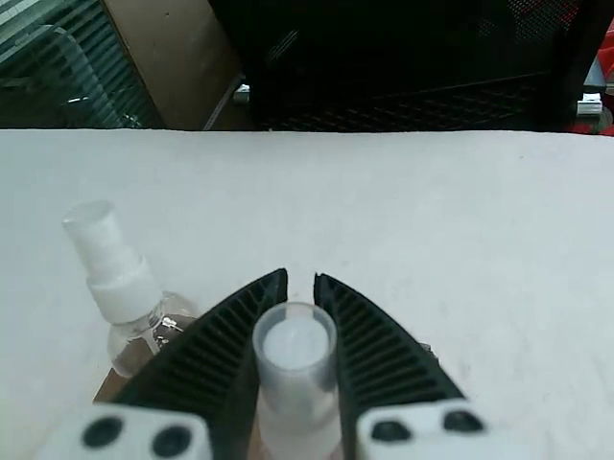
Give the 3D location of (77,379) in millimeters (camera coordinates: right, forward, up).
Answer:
(-145, 281, -99)

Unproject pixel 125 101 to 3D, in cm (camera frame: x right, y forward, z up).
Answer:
(-40.3, 99.5, 28.3)

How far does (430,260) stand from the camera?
0.299 meters

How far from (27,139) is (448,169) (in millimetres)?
455

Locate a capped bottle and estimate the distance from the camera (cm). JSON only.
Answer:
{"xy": [295, 354], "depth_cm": 10.8}

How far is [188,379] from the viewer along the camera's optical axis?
9.3 centimetres

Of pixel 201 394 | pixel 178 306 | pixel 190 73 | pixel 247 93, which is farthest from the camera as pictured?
pixel 190 73

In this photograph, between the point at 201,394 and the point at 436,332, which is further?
the point at 436,332

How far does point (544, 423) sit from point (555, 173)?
0.626ft

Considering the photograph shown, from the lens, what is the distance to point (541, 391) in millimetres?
232

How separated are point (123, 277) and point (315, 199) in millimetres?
219

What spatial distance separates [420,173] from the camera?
0.357m

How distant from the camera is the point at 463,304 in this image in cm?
27.3

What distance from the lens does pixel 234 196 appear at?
1.228 ft

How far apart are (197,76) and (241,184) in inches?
33.07

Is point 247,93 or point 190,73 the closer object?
point 247,93

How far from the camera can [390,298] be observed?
0.933 feet

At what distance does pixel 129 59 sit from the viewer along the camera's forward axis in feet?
3.063
